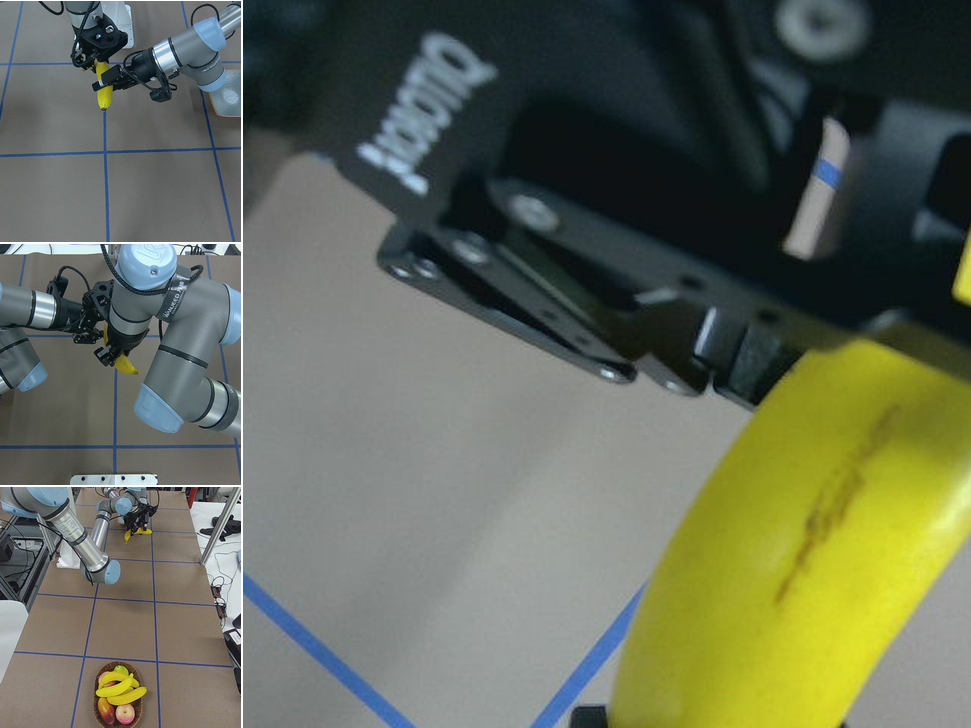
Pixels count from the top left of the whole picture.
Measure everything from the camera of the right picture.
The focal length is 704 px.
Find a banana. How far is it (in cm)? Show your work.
Position in the image: (826, 574)
Edges: (705, 485), (901, 629)
Span in pixels = √((901 − 705)² + (629 − 485)²) = 243 px
Real span ≈ 3.9 cm
Depth = focal length × real span / span in pixels = 704 × 3.9 / 243 = 11.3 cm
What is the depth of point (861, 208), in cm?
7.6
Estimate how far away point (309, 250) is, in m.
0.425
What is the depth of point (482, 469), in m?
0.407
